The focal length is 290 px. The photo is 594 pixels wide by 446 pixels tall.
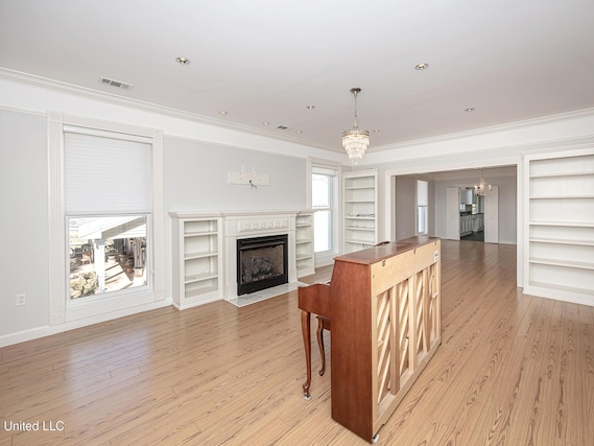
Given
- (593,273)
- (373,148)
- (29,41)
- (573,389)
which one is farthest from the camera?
(373,148)

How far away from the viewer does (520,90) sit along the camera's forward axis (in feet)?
10.5

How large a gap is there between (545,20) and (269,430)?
3382mm

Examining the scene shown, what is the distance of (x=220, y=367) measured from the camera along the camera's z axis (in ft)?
8.31

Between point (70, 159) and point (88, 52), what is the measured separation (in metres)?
1.32

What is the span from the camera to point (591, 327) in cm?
306

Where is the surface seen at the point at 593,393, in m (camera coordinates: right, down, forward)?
(2.14, 1.23, 1.98)

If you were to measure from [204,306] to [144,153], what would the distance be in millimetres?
2227

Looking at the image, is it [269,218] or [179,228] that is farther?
[269,218]

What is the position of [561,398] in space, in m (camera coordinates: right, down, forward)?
(1.86, 1.23, 1.94)

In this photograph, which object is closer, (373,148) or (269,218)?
(269,218)

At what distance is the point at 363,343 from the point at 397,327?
1.33ft

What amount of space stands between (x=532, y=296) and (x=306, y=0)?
16.0 feet

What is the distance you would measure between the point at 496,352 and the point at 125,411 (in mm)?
3091

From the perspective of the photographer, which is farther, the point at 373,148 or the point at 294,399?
the point at 373,148

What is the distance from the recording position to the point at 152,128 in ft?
12.8

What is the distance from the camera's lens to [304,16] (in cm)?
203

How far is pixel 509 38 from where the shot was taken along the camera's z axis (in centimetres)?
221

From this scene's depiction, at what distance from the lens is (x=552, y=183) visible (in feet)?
13.8

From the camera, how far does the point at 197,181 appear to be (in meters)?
4.34

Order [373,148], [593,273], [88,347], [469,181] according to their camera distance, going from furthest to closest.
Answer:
[469,181], [373,148], [593,273], [88,347]

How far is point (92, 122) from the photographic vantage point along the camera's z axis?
11.2 feet

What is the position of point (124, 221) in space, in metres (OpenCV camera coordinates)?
(-2.22, -0.01, 3.80)
